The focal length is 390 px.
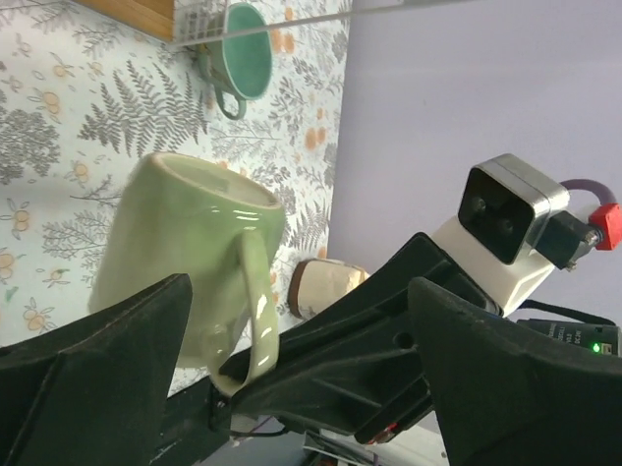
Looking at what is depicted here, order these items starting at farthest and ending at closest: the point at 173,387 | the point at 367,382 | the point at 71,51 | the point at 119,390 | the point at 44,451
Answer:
1. the point at 173,387
2. the point at 71,51
3. the point at 367,382
4. the point at 119,390
5. the point at 44,451

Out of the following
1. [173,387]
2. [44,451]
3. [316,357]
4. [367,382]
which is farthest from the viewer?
[173,387]

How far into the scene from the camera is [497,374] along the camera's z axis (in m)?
0.083

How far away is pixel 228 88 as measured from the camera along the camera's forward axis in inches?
16.25

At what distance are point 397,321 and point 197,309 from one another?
0.094 m

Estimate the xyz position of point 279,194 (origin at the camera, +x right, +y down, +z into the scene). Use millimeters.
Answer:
(-50, -62, 614)

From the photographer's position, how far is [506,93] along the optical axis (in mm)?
660

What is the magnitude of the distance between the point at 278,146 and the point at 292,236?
159 millimetres

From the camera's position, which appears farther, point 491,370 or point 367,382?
point 367,382

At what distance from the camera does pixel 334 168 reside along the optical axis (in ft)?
2.566

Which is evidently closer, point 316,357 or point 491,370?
point 491,370

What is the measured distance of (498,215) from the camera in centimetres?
18.7

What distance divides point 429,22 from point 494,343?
2.511 ft

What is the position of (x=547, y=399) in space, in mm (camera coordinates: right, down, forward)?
(41, 29, 66)

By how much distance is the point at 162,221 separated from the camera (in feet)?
0.547

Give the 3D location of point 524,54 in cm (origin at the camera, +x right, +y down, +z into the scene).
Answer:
(35.3, -29.5, 64.3)

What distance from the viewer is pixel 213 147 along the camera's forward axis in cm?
47.1

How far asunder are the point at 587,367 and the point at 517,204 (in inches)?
4.96

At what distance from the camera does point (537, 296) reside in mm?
667

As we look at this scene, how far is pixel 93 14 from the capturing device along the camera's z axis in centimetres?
32.0

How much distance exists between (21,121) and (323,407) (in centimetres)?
29.9

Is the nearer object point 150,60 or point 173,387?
point 150,60
